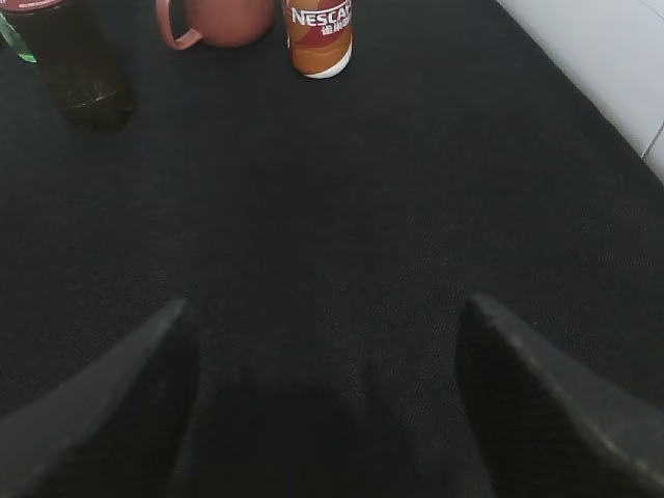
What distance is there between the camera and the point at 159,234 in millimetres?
332

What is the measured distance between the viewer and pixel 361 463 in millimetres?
247

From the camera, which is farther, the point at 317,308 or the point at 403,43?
the point at 403,43

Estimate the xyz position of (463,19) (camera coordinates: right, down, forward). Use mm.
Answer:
(112, -184, 446)

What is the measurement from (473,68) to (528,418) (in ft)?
1.210

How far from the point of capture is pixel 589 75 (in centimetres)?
39.8

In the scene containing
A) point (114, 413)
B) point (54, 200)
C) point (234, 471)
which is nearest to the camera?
point (114, 413)

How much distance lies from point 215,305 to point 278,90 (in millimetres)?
191

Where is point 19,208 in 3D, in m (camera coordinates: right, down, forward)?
(-0.217, -0.015, 0.353)

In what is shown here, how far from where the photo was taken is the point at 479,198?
33.3 cm

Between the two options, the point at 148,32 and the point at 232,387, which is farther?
the point at 148,32

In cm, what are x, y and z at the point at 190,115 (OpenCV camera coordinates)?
(-11.2, -8.9, 39.7)

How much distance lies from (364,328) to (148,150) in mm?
212

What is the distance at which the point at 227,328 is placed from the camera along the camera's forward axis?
0.956ft

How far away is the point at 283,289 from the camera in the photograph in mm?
304

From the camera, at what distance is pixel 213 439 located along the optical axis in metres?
0.258

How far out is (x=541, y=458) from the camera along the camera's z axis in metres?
0.081

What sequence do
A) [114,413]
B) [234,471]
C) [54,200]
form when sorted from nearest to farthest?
[114,413] → [234,471] → [54,200]

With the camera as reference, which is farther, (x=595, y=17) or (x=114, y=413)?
(x=595, y=17)

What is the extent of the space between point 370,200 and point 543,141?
0.131 m

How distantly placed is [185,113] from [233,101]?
3.9cm

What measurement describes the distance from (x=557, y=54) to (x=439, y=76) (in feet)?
0.338

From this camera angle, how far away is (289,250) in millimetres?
319
